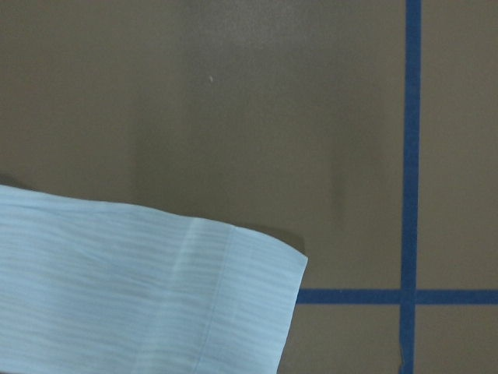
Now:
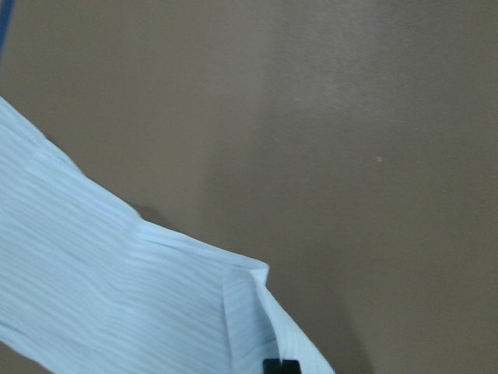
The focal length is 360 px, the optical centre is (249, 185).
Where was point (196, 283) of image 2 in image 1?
[64, 237]
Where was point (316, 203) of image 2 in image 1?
[163, 136]
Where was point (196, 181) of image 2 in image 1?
[43, 138]
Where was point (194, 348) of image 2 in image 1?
[76, 298]
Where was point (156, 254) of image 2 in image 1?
[18, 218]
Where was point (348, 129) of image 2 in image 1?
[180, 59]
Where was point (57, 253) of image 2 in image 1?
out of view
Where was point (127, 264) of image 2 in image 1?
out of view
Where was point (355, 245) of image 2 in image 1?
[207, 167]
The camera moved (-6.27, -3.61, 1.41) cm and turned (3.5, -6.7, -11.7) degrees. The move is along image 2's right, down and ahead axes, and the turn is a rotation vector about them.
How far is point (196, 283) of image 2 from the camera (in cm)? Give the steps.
Same point in image 1: (64, 237)
Lens distortion: small
Without the rotation = (64, 237) rotated by (-3.5, 6.7, 11.7) degrees = (105, 223)
Parallax in x = 105 - 196 = -91 px
Pixels from centre = 105 - 249 = -144 px
Depth = (focal length * move right - pixels from centre * move ahead) / parallax = (360 * (-6.27) - (-144) * 1.41) / (-91) = (-2257.2 - (-203.04)) / (-91) = -2054.16 / (-91) = 22.6 cm
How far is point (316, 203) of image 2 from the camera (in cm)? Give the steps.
Same point in image 1: (163, 136)
Lens distortion: small
Without the rotation = (163, 136) rotated by (-3.5, 6.7, 11.7) degrees = (216, 147)
Parallax in x = 216 - 316 = -100 px
Pixels from centre = 216 - 249 = -33 px
Depth = (focal length * move right - pixels from centre * move ahead) / parallax = (360 * (-6.27) - (-33) * 1.41) / (-100) = (-2257.2 - (-46.53)) / (-100) = -2210.67 / (-100) = 22.1 cm
